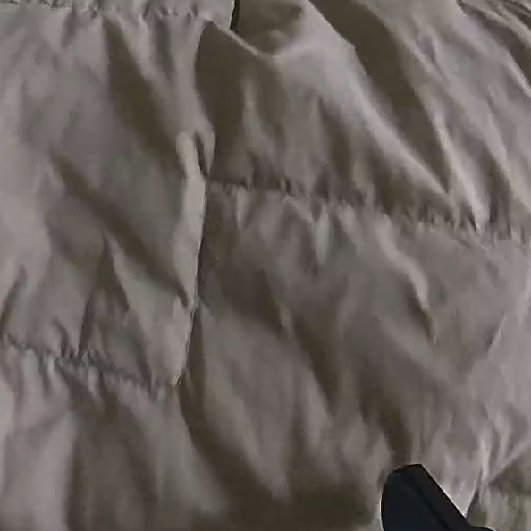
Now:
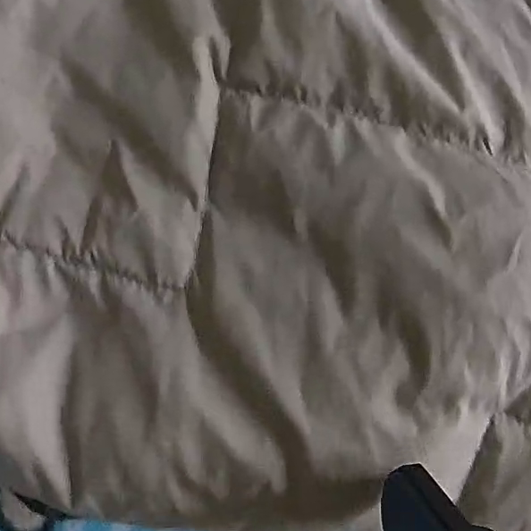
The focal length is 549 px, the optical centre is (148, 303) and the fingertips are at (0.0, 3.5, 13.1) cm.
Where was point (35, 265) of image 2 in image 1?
[36, 365]
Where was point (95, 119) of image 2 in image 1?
[86, 217]
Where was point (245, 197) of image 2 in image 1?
[232, 293]
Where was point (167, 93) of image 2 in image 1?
[154, 189]
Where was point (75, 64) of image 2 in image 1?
[64, 161]
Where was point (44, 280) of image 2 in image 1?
[45, 379]
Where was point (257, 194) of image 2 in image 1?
[244, 291]
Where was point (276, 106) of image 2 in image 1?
[261, 200]
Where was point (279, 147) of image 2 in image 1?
[264, 245]
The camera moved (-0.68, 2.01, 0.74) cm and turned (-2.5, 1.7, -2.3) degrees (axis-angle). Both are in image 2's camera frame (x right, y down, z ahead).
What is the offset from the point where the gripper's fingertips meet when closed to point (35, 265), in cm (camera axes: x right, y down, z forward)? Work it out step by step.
Match in image 1: (36, 365)
Lens distortion: small
Corrected for the turn = (36, 365) rotated by (2.5, -1.7, 2.3) degrees = (17, 336)
Parallax in y = 336 - 265 = 71 px
Pixels from centre = 336 - 303 = 33 px
Depth = (focal length * move down - pixels from centre * move ahead) / parallax = (549 * 2.01 - 33 * 0.74) / 71 = (1103.49 - 24.42) / 71 = 1079.07 / 71 = 15.2 cm
Right of the camera = (x - centre x) * depth / focal length = (35 - 148) * 15.2 / 549 = -3.1 cm
Down from the camera = (y - centre y) * depth / focal length = (265 - 303) * 15.2 / 549 = -1.1 cm
From the fingertips = (right, down, depth) - fingertips = (-3.1, -1.1, 15.2) - (0.0, 3.5, 13.1) = (-3.1, -4.6, 2.1) cm
Between the fingers? no
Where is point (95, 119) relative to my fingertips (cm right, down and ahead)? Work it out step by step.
Match in image 1: (86, 217)
Lens distortion: too large to triangulate
Estimated depth: about 15.3 cm
Right of the camera: about -1.6 cm
Down from the camera: about -5.4 cm
From the fingertips = (right, down, depth) - fingertips = (-1.6, -5.4, 15.3) - (0.0, 3.5, 13.1) = (-1.6, -8.9, 2.2) cm
Between the fingers? no
